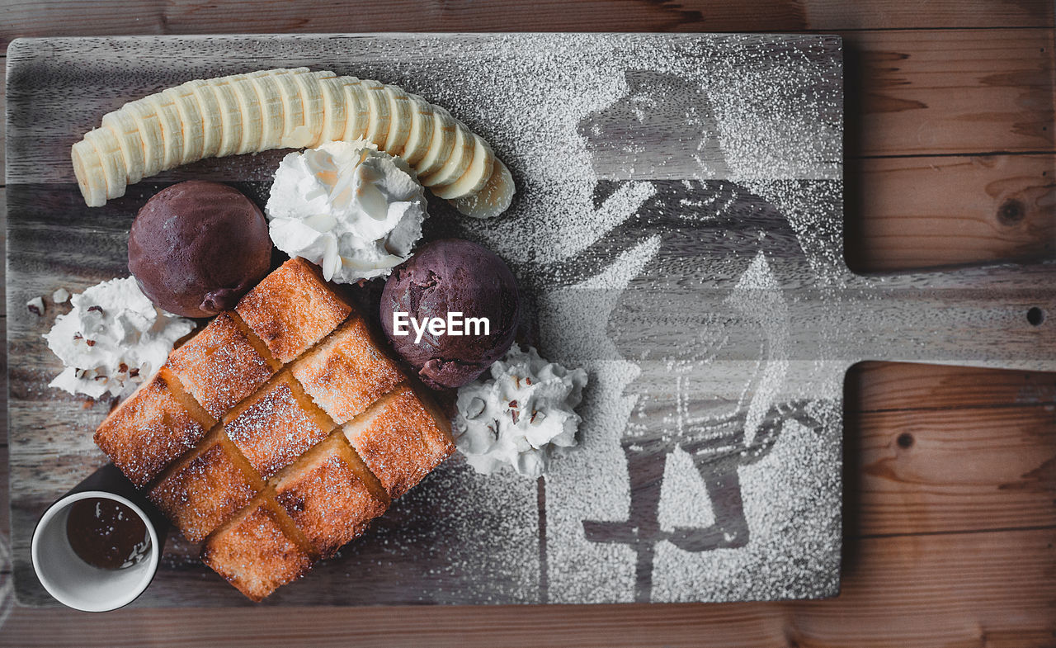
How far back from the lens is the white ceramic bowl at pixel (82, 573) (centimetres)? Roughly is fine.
It's about 30 cm away.
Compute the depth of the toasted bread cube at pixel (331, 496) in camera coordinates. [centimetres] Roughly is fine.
I'd say 30 cm.
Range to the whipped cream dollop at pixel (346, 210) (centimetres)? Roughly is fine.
The camera is 29 cm from the whipped cream dollop at pixel (346, 210).
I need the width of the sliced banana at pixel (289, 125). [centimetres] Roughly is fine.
About 3 cm across.
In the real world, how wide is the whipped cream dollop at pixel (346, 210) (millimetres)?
Close to 58 mm.
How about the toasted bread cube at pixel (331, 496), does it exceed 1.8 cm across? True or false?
True
